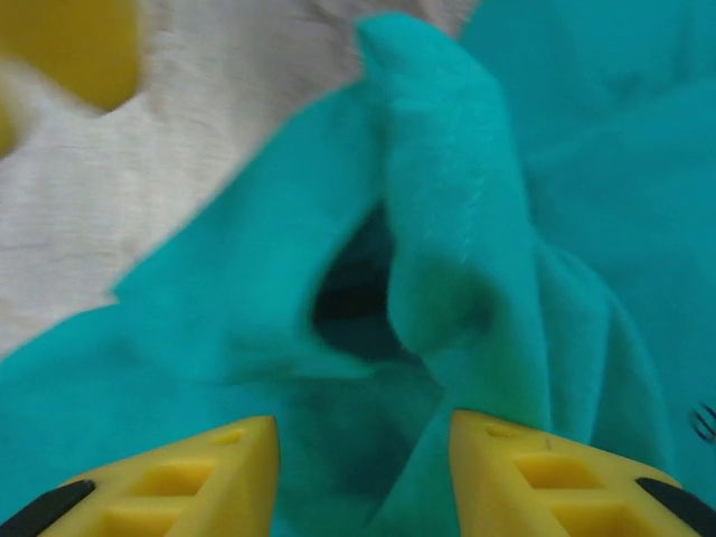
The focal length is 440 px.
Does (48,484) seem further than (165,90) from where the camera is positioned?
No

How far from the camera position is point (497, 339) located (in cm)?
8.1

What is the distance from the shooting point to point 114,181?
0.619ft

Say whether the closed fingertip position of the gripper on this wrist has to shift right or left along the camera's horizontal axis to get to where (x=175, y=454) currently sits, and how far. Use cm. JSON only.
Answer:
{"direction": "left", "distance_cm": 3.2}

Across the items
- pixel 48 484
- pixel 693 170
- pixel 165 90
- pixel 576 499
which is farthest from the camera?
pixel 165 90

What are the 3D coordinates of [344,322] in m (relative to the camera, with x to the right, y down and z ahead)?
(-0.006, 0.020, 0.161)

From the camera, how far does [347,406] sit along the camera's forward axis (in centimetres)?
15.1

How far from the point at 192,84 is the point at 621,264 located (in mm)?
206

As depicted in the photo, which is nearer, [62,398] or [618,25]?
[62,398]

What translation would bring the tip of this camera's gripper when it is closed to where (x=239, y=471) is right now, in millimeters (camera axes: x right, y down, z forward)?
(-20, -3, -25)

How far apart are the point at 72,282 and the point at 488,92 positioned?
17.1 centimetres

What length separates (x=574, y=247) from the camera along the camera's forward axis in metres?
0.172

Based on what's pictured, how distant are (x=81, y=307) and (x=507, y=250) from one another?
165mm

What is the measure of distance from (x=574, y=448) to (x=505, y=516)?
20 mm

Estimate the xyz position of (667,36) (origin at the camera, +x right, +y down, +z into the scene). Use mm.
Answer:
(146, -110, 205)

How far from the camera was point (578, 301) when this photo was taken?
0.326 feet

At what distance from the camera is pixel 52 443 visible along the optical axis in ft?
0.485

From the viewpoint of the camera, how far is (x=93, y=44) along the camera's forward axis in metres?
0.092

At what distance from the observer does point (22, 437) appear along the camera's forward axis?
0.147m

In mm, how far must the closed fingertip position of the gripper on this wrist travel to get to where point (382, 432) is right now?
58

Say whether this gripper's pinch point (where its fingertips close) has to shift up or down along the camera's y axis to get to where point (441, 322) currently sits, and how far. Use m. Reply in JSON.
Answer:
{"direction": "up", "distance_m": 0.025}

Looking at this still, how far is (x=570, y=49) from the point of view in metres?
0.200

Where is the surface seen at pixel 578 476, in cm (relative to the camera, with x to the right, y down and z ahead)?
(3.5, 3.3, 6.9)

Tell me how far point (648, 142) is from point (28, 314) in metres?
0.261

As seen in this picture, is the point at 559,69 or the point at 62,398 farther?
the point at 559,69

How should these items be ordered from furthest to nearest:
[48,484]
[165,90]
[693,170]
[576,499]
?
[165,90]
[693,170]
[48,484]
[576,499]

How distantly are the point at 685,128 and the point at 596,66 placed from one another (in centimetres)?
4.7
